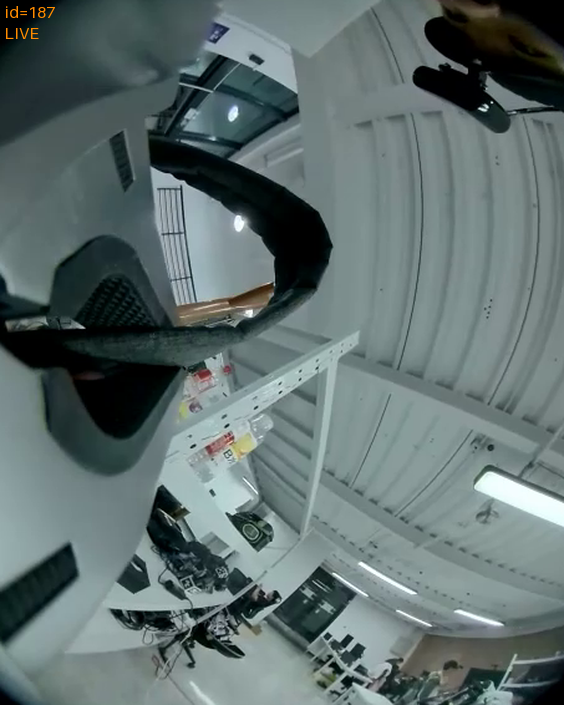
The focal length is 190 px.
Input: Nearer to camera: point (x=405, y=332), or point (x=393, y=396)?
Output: Point (x=405, y=332)
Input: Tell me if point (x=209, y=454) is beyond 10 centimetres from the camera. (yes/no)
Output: Yes
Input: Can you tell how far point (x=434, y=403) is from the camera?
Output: 102.0 centimetres
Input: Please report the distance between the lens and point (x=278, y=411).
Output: 78.0 centimetres
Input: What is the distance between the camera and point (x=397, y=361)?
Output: 129.1 centimetres
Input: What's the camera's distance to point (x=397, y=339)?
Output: 124.3 centimetres
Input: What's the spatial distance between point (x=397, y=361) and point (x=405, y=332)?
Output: 23.1 centimetres
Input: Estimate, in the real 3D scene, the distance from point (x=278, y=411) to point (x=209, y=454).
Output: 51.6 centimetres
